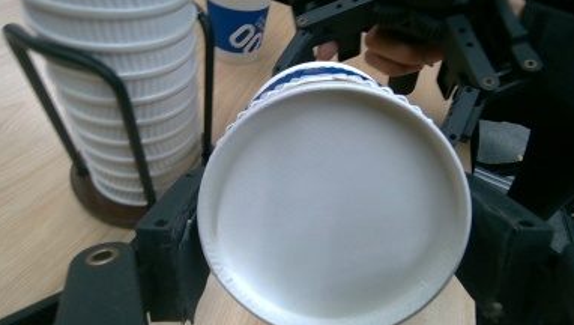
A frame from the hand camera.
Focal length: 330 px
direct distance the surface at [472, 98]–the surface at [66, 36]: 0.193 m
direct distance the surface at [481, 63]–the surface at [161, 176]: 0.197 m
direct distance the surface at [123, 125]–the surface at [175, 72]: 0.039 m
